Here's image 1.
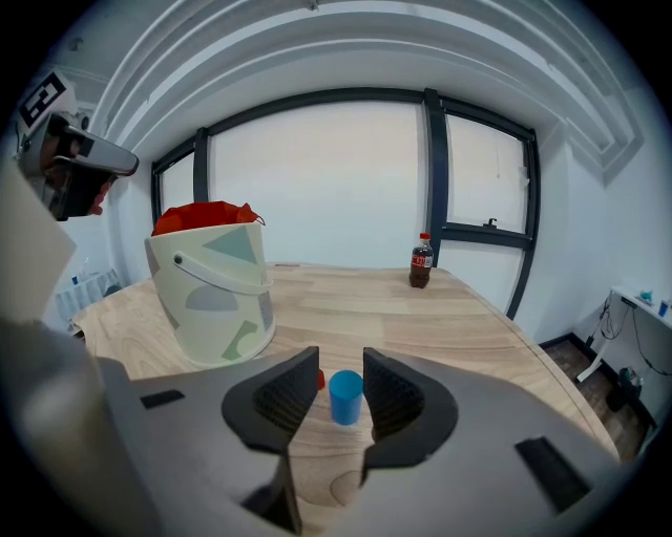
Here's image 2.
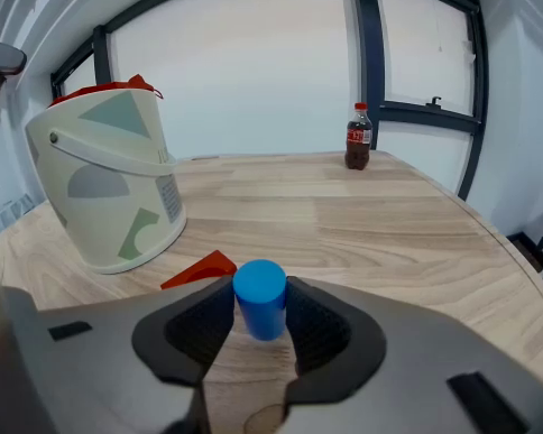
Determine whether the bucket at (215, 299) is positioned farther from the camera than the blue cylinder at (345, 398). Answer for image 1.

Yes

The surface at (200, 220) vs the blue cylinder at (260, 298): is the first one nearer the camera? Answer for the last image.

No

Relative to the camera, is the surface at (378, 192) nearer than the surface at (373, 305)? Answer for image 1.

No

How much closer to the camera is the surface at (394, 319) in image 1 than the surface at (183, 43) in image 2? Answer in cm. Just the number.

28.2

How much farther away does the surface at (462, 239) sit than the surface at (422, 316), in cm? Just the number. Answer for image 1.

52.6

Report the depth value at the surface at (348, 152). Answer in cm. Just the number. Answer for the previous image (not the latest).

83.5

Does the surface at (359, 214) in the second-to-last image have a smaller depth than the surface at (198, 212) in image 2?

No

